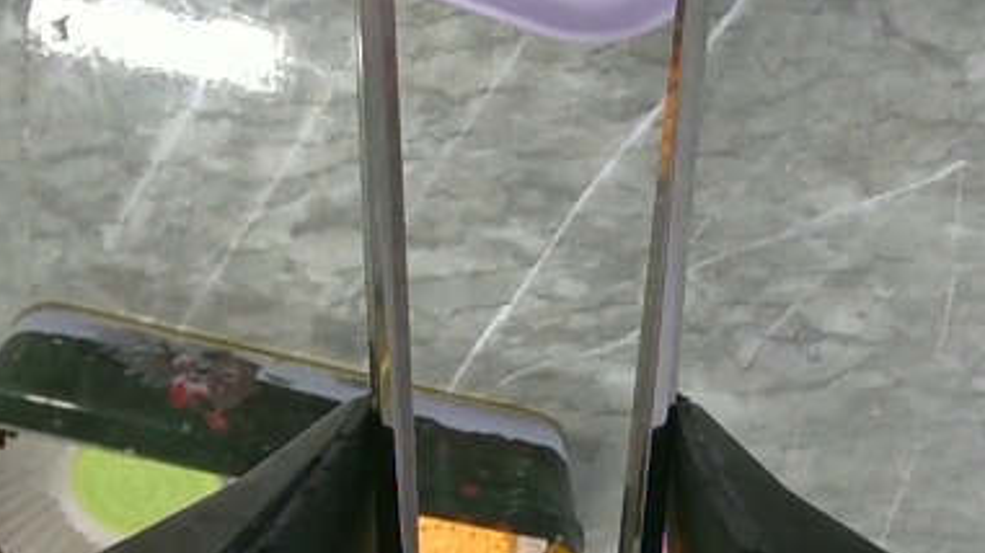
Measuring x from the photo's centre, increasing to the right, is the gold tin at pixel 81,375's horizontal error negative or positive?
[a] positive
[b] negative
[b]
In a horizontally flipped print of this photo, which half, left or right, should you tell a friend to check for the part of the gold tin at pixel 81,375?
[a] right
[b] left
[a]
